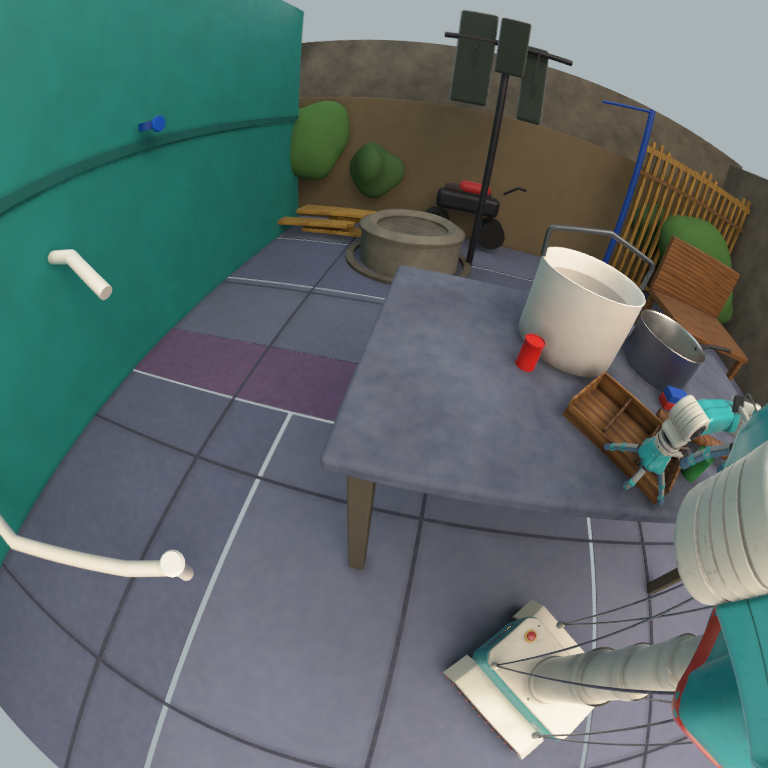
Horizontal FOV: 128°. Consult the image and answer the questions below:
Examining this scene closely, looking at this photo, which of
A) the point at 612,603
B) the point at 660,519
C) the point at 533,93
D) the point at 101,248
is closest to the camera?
the point at 660,519

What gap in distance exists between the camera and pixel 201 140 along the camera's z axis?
180.6 cm

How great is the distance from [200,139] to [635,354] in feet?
9.362

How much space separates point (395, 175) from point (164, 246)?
264.8 cm

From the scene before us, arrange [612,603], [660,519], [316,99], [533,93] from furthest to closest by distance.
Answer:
[316,99]
[533,93]
[612,603]
[660,519]

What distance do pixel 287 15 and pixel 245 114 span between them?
133.7 cm

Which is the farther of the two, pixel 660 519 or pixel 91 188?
pixel 91 188

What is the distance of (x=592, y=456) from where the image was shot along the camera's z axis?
68.5 cm

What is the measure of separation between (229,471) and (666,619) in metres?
2.257

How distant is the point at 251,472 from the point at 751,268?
205.98 inches

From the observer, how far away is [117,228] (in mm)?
1421

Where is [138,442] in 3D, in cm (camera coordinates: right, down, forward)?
(-130.6, 31.1, 149.4)

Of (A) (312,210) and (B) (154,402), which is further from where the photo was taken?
(A) (312,210)

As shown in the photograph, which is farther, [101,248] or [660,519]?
[101,248]

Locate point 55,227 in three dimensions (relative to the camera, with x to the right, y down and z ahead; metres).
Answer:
(-1.598, -0.761, 1.002)

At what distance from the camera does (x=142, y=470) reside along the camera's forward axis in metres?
1.385

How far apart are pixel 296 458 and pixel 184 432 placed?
63.9 cm

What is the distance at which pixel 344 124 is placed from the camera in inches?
121.54

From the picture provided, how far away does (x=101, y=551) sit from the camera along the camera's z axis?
1049mm

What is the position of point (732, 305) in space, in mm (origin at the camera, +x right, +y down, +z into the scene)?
(4222, -951, 2560)

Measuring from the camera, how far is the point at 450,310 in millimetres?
1059

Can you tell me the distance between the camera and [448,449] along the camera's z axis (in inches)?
26.73

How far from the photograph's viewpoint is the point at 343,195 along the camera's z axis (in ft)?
12.521
